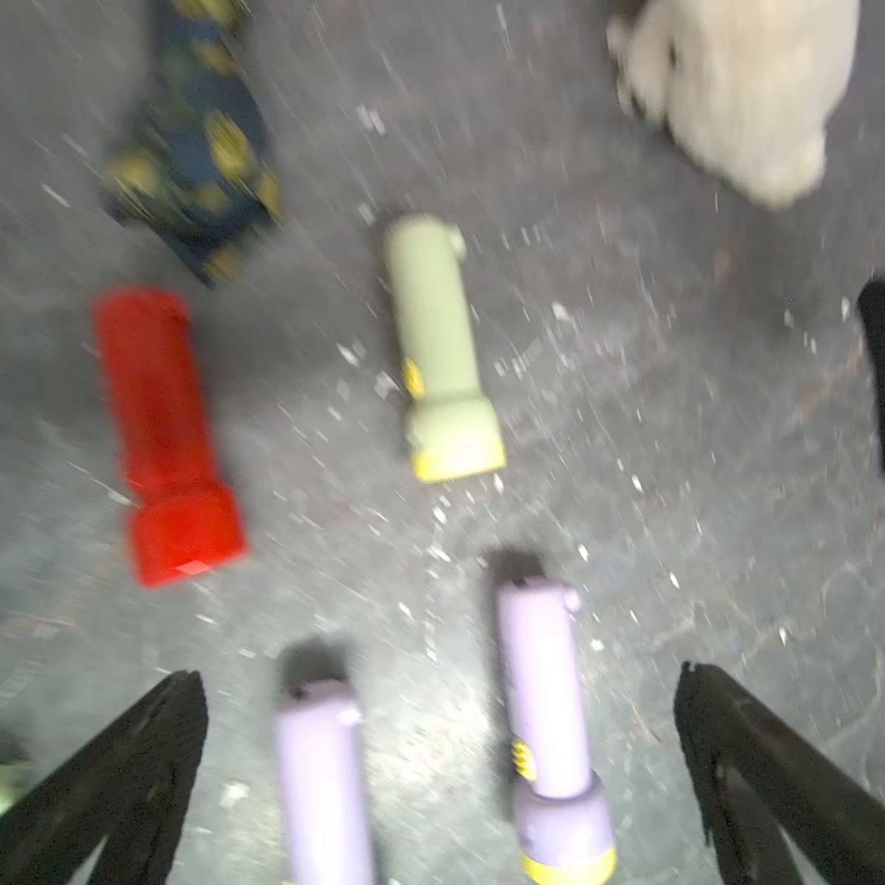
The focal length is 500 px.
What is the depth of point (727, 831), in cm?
7.8
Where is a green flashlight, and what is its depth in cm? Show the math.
Location: (441, 344)
Opposite edges: (416, 213), (462, 478)
Size in the image = √((462 − 416)² + (478 − 213)²) = 269 px
Actual size ≈ 12.1 cm
Distance from the camera = focal length × actual size / size in the image = 500 × 12.1 / 269 = 22.5 cm
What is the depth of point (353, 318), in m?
0.257
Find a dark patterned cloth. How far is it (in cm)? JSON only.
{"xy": [195, 154], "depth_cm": 21.8}
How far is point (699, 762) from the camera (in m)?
0.087
